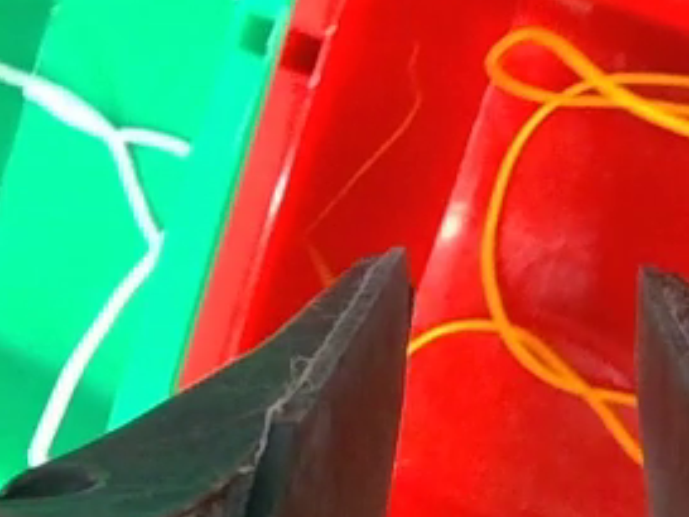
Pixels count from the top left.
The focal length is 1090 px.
Depth-wise, the spot at pixel (x=59, y=137) or the spot at pixel (x=521, y=195): which comes first?
the spot at pixel (x=521, y=195)
Depth-wise, the spot at pixel (x=581, y=84) or the spot at pixel (x=193, y=404): which comes first?
the spot at pixel (x=193, y=404)
Depth-wise, the spot at pixel (x=503, y=29) or the spot at pixel (x=281, y=389): which comes first?
the spot at pixel (x=281, y=389)
Let me know whether the spot at pixel (x=584, y=477) is farther from the camera than 0.61 m. (Y/N)
N
